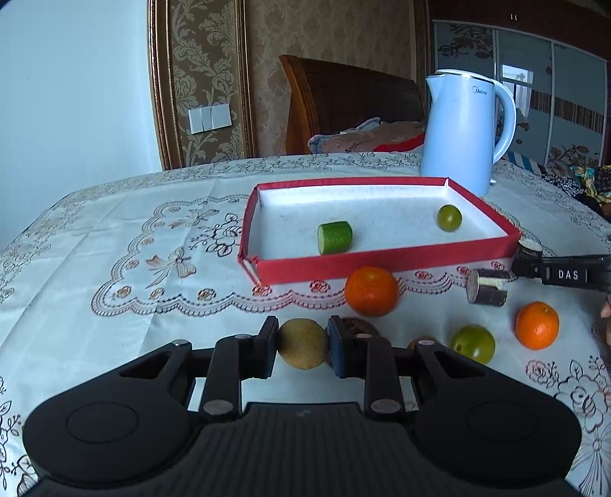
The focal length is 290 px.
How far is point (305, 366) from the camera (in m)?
0.136
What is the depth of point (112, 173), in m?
0.768
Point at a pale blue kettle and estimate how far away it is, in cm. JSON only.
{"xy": [459, 150], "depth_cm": 43.0}
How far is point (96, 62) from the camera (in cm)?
55.7
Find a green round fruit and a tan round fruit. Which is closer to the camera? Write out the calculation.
Green round fruit: pixel (472, 340), depth ≈ 16.3 cm
Tan round fruit: pixel (302, 340), depth ≈ 13.5 cm
Compare the depths: 13.5 < 16.3
Answer: tan round fruit
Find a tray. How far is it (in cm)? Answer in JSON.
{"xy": [391, 214], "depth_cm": 37.8}
